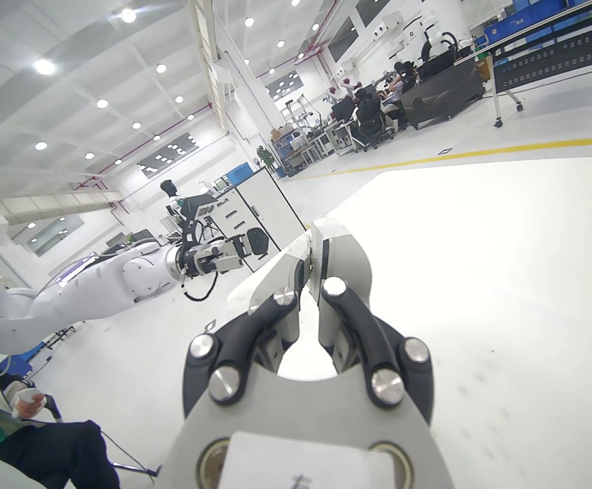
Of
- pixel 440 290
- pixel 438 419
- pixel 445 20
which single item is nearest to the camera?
pixel 438 419

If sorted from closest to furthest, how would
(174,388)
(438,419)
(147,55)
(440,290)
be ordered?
(438,419)
(440,290)
(174,388)
(147,55)

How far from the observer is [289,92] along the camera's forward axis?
639.3 cm

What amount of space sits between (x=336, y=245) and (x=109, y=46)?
15.900 feet

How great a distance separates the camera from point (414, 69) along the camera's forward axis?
3.678m

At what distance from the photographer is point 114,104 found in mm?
4048

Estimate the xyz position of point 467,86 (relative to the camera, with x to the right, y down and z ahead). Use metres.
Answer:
(2.663, -2.315, 3.245)

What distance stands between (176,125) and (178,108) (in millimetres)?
537

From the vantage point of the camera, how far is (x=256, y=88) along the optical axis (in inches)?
199.80

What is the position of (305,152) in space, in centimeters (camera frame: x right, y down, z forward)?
(24.5, -245.3, 662.1)

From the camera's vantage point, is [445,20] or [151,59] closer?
[151,59]

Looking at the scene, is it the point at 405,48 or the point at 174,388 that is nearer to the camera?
the point at 174,388

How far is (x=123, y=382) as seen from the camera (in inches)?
82.10

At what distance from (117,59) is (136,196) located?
12.426ft

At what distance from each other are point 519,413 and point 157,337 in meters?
3.348

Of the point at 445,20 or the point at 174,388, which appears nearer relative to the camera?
the point at 174,388

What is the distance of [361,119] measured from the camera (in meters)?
4.441

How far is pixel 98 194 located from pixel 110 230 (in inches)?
39.95

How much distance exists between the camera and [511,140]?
69.22 inches

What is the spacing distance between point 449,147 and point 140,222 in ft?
24.193

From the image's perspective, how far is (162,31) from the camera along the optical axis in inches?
129.85

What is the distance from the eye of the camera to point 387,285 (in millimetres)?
298

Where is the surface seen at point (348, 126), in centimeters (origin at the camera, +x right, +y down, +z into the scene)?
(117.4, -247.7, 501.4)
